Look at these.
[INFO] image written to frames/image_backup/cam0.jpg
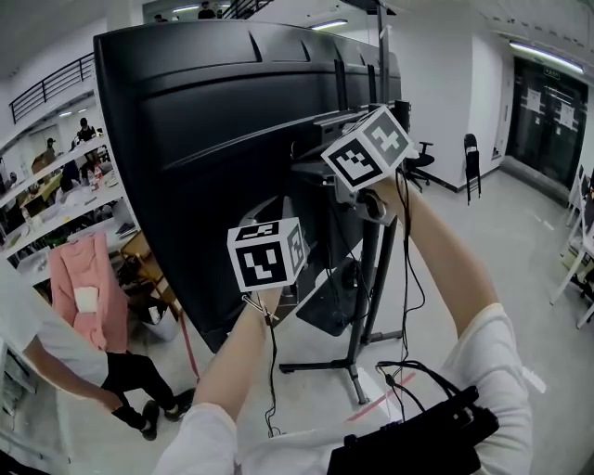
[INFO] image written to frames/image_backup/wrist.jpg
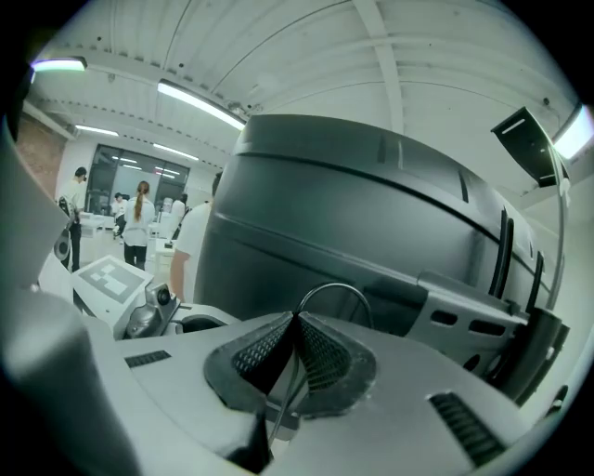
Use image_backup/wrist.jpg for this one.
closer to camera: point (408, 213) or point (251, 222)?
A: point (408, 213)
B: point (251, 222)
A
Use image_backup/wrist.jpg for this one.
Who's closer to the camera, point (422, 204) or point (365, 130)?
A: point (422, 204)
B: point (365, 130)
A
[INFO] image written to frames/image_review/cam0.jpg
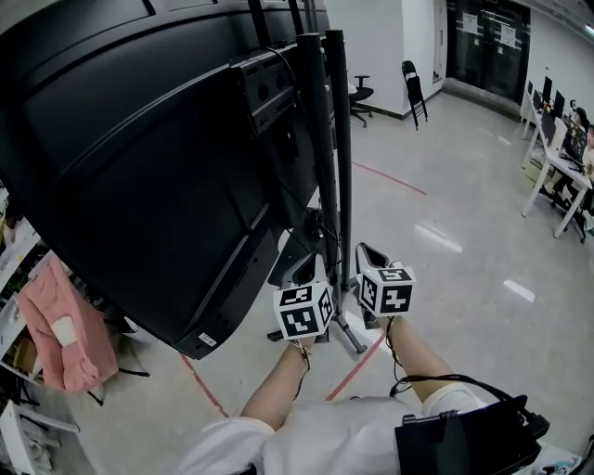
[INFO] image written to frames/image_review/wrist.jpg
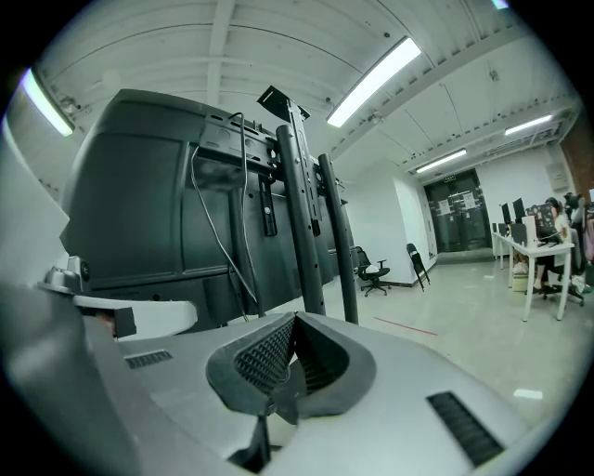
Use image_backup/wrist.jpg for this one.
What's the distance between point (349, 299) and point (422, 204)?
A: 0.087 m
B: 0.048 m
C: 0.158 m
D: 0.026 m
C
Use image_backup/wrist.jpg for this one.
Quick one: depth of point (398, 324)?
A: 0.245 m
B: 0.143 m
B
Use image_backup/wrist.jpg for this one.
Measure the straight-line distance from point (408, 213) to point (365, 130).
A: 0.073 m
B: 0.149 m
B
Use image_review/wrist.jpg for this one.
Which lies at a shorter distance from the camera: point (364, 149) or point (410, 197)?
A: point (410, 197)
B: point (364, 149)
B
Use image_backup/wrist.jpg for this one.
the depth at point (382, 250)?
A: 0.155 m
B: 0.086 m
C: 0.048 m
A
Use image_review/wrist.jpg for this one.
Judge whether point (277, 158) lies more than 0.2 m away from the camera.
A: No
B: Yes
B
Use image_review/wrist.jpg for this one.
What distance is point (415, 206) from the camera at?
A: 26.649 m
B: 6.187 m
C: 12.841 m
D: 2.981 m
D
